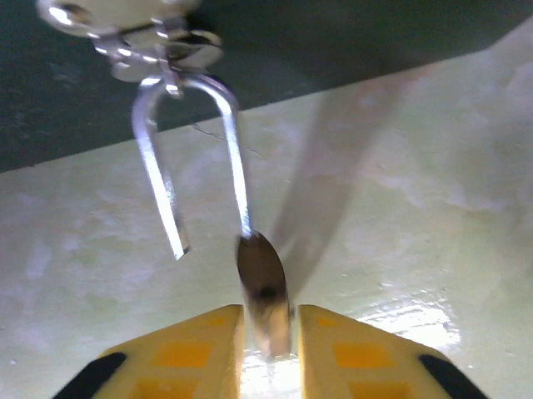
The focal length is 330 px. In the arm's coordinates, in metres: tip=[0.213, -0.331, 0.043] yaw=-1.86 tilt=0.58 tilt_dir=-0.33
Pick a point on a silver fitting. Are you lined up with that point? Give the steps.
Silver fitting: pixel (158, 41)
Going straight down, the gripper lands at: (269, 297)
Error right in the image ≈ -0.023 m
Error up in the image ≈ 0.056 m
Image right, in the arm's axes = (cos(yaw), sin(yaw)) = (cos(-1.86), sin(-1.86)) = (-0.285, -0.958)
Image up, in the arm's axes = (-sin(yaw), cos(yaw)) = (0.958, -0.285)
Move = error right × image right + error up × image up = -0.023 × (-0.285, -0.958) + 0.056 × (0.958, -0.285) = (0.060, 0.006) m
New position = tip + move = (0.213, -0.331) + (0.060, 0.006) = (0.273, -0.325) m
Length of the move = √(0.060² + 0.006²) = 0.060 m
Lined up (within 0.02 m)? 0.060 ≥ 0.02, so no
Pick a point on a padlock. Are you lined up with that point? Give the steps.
Padlock: pixel (263, 283)
Going straight down, the gripper lands at: (269, 297)
Error right in the image ≈ -0.002 m
Error up in the image ≈ 0.004 m
Image right, in the arm's axes = (cos(yaw), sin(yaw)) = (cos(-1.86), sin(-1.86)) = (-0.285, -0.958)
Image up, in the arm's axes = (-sin(yaw), cos(yaw)) = (0.958, -0.285)
Move = error right × image right + error up × image up = -0.002 × (-0.285, -0.958) + 0.004 × (0.958, -0.285) = (0.004, 0.001) m
New position = tip + move = (0.213, -0.331) + (0.004, 0.001) = (0.217, -0.330) m
Length of the move = √(0.004² + 0.001²) = 0.004 m
Lined up (within 0.02 m)? 0.004 < 0.02, so yes
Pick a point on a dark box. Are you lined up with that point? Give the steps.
Dark box: pixel (350, 41)
Going straight down, the gripper lands at: (269, 297)
Error right in the image ≈ 0.021 m
Error up in the image ≈ 0.073 m
Image right, in the arm's axes = (cos(yaw), sin(yaw)) = (cos(-1.86), sin(-1.86)) = (-0.285, -0.958)
Image up, in the arm's axes = (-sin(yaw), cos(yaw)) = (0.958, -0.285)
Move = error right × image right + error up × image up = 0.021 × (-0.285, -0.958) + 0.073 × (0.958, -0.285) = (0.064, -0.041) m
New position = tip + move = (0.213, -0.331) + (0.064, -0.041) = (0.277, -0.372) m
Length of the move = √(0.064² + (-0.041)²) = 0.076 m
Lined up (within 0.02 m)? 0.076 ≥ 0.02, so no
